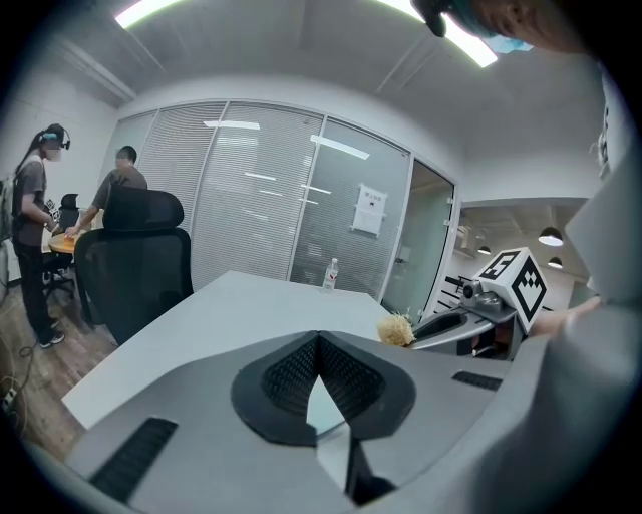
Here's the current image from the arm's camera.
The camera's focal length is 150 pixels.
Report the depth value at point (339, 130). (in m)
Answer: ~1.24 m.
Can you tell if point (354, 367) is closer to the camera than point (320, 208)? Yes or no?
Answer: Yes.
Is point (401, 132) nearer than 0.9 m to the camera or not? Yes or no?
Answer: No.
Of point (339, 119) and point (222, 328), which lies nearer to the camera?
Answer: Point (222, 328).
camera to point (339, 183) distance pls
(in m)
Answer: ~1.35 m.
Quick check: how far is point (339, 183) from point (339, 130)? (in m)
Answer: ~0.58 m.
